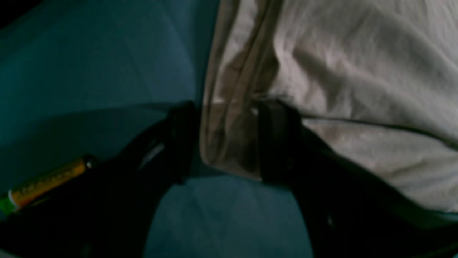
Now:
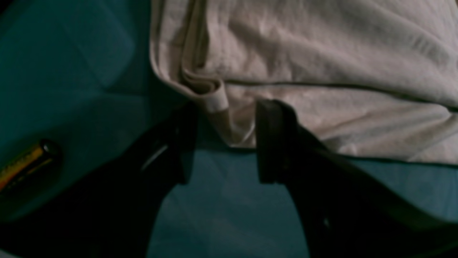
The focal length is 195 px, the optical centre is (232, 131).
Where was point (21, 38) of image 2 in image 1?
[78, 45]
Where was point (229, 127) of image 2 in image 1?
hidden
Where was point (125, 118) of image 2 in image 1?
hidden
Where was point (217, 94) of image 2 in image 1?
hidden
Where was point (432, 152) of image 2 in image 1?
out of view
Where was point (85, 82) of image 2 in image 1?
[136, 98]
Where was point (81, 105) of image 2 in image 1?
[128, 121]
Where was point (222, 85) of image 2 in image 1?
hidden
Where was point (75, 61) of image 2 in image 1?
[129, 75]
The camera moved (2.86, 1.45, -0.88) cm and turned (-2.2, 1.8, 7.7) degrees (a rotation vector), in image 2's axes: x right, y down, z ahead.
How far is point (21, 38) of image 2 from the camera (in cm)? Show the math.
Same point in image 1: (78, 45)
Lens distortion: too large to triangulate
Depth by eye ≈ 10.7 cm
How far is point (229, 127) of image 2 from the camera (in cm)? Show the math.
Same point in image 1: hidden, so can't triangulate
Depth by eye ≈ 12.4 cm
